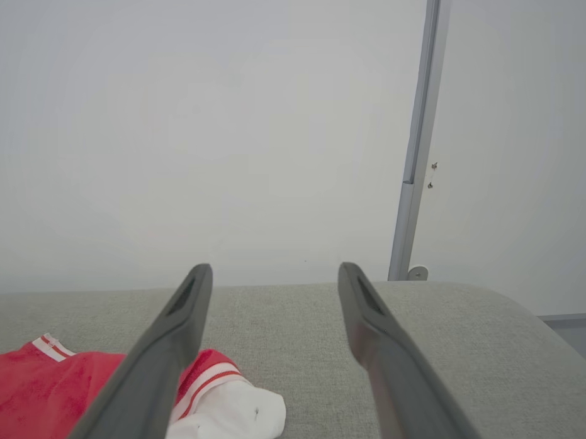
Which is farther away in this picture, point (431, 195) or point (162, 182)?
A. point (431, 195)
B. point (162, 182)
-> A
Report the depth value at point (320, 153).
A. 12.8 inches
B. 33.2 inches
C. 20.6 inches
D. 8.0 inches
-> C
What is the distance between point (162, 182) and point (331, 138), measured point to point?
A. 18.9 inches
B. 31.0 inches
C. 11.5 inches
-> C
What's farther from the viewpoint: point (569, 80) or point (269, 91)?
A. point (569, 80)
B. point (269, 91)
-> A
